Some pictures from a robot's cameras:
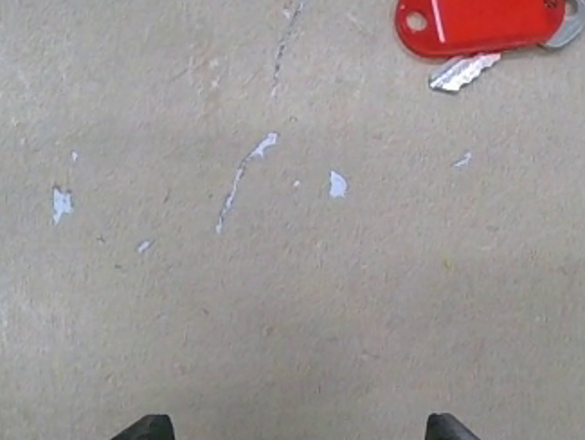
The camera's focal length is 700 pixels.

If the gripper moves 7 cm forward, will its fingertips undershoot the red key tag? yes
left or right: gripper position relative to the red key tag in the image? left
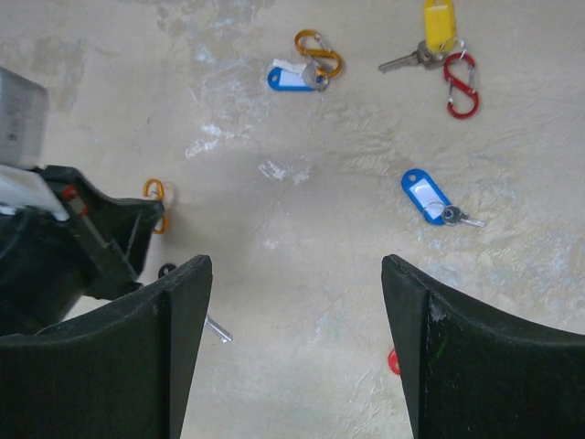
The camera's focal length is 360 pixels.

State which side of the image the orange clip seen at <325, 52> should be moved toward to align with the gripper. left
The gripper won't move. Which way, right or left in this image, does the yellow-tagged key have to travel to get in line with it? left
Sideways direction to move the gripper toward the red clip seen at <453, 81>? right
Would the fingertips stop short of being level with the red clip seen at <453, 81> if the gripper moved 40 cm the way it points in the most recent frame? no
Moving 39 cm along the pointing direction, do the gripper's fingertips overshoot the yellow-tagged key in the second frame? yes
